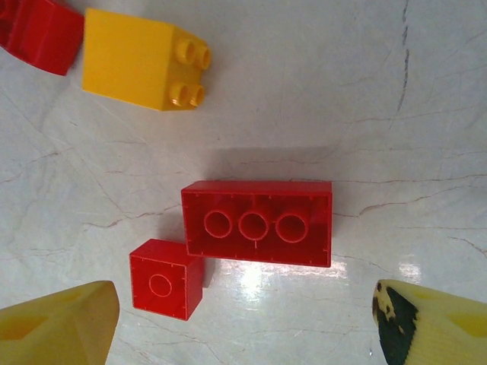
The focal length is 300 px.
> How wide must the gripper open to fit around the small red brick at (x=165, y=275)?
My estimate is 3.6 centimetres.
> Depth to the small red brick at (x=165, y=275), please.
The camera is 14.5 centimetres from the small red brick at (x=165, y=275).
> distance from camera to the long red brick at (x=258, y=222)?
12.9 centimetres from the camera.
